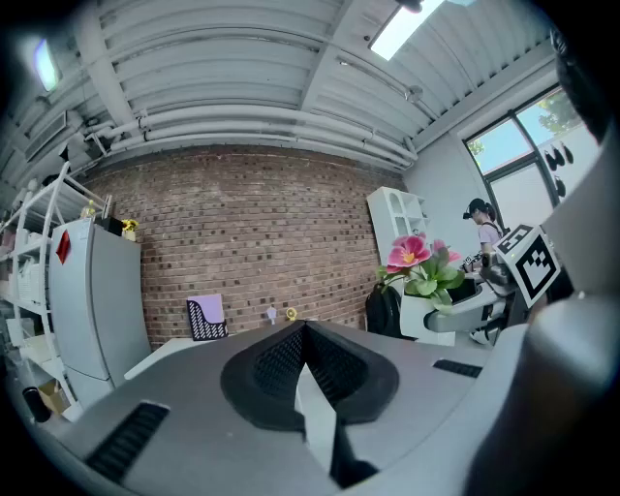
Between the spot at pixel [293, 318] and the spot at pixel [341, 303], the lens is nearest to the spot at pixel [293, 318].
The spot at pixel [275, 237] has a depth from the camera of 1.27 m.
The picture puts the spot at pixel [259, 165] at a depth of 1.35 m.
The range from the camera to the spot at pixel [276, 190] is 1.37 m.
Relative to the camera, the spot at pixel [230, 227] sits at a depth of 1.15 m.
The distance between the lens and the spot at pixel [230, 206] is 1.18 m.
A string stretched from the spot at pixel [341, 303] to the spot at pixel [230, 206] would measure 1.39 m.
As the crow flies, the spot at pixel [259, 165] to the spot at pixel [293, 318] is 1.50 m.
